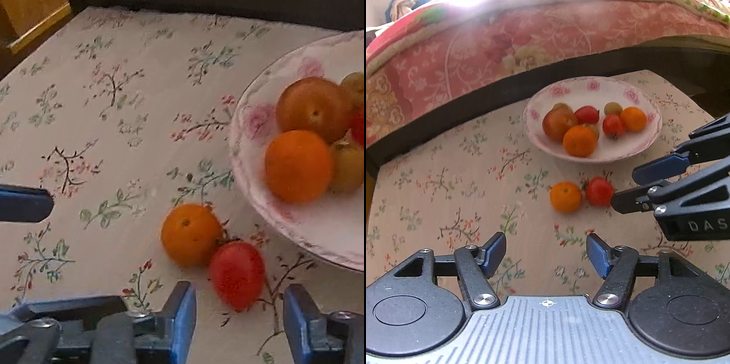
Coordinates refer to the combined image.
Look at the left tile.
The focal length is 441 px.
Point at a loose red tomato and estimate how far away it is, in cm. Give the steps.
Position in the image: (237, 275)
Opposite edges: (223, 244), (253, 304)
Apparent size = √((253 − 223)² + (304 − 244)²) = 67 px
Actual size ≈ 3.1 cm
Depth = focal length × actual size / apparent size = 441 × 3.1 / 67 = 20.4 cm
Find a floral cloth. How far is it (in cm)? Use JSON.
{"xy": [116, 89], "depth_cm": 33.6}
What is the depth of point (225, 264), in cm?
19.8
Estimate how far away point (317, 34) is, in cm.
33.2
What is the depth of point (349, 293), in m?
0.199
